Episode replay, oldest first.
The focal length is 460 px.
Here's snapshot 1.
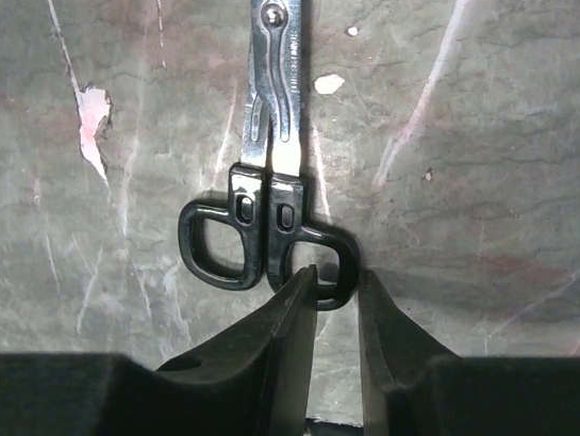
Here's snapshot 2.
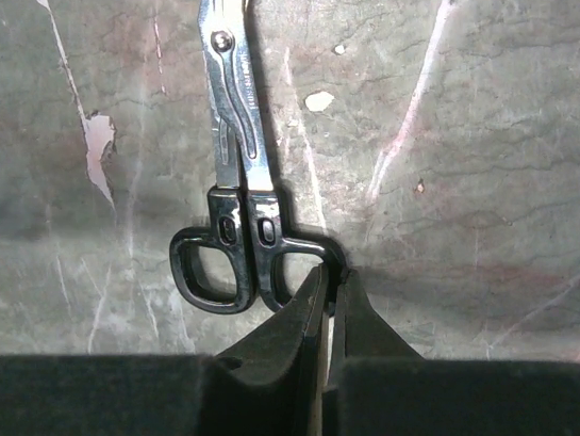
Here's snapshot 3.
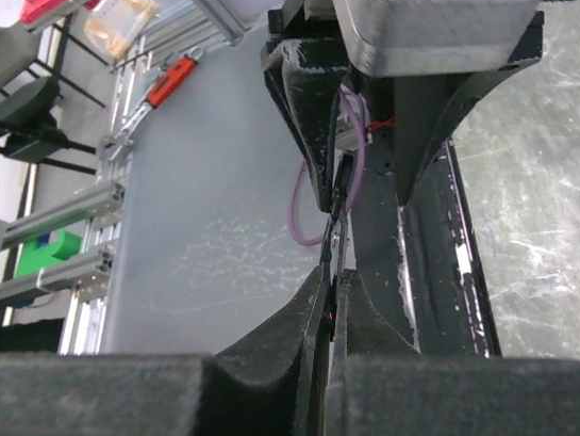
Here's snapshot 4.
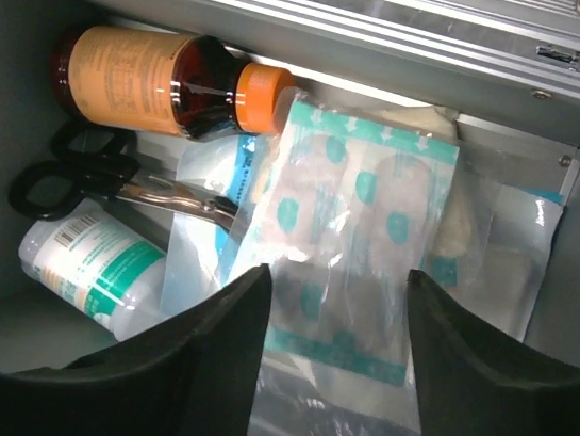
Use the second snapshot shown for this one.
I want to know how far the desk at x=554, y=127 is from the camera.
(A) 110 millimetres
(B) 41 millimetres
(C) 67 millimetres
A
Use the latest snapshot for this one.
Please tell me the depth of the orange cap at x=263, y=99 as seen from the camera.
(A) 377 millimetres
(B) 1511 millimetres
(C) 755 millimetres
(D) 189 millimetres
D
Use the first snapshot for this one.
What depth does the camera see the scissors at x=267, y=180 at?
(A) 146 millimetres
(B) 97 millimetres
A
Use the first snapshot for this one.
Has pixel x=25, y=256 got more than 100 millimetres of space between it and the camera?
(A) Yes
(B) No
A
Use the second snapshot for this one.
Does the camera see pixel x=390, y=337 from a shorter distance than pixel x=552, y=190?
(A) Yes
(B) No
A
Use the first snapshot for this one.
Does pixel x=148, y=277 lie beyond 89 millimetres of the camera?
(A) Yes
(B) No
A
